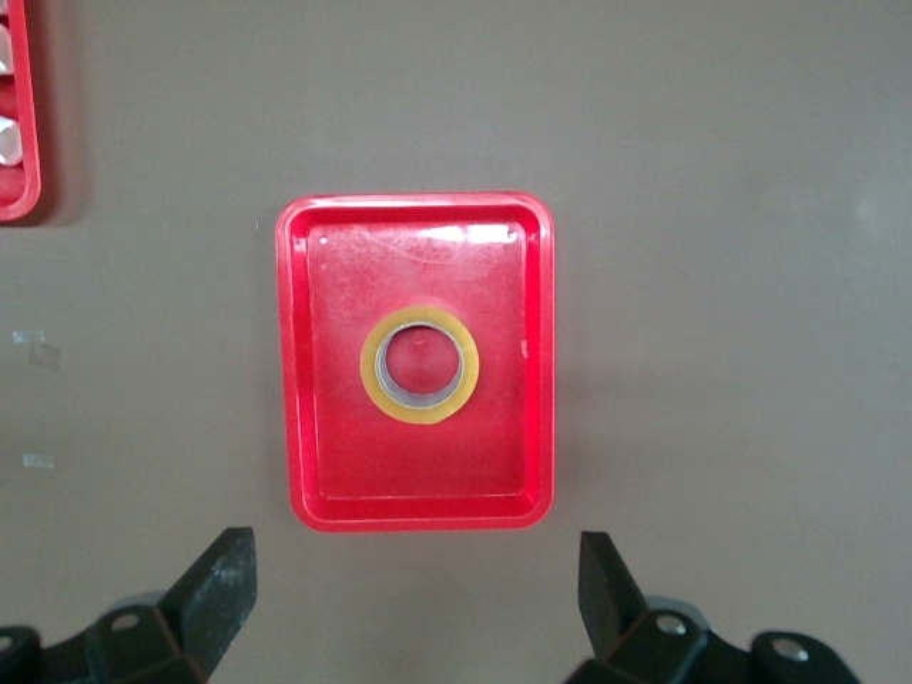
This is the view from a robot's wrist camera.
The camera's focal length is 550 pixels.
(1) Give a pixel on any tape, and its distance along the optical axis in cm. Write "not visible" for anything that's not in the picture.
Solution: (x=421, y=413), 52 centimeters
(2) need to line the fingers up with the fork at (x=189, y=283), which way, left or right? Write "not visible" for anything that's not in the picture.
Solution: not visible
